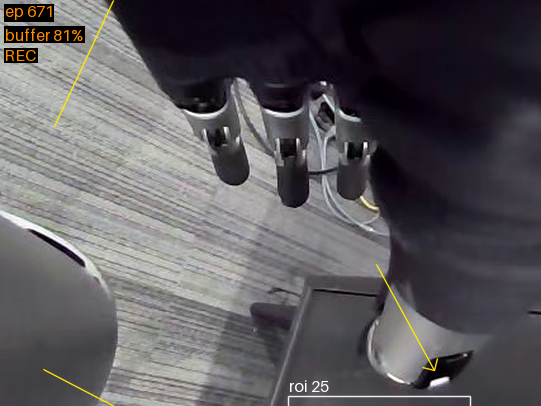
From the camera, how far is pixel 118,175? The depth of pixel 118,175 is 0.575 m.
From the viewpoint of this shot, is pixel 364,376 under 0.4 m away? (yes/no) yes
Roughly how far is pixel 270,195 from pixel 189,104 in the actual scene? The actual distance between pixel 270,195 and pixel 189,104 is close to 0.538 m.
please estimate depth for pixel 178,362 Relative to the camera, pixel 178,362 sits at a depth of 0.547 m.
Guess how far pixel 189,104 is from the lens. Pixel 189,104 sits 0.114 m from the camera.
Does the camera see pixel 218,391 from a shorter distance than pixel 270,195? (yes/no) yes
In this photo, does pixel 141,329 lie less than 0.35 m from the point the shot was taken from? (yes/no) no
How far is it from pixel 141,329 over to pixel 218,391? The distance from pixel 141,329 to pixel 218,391 is 0.147 m.
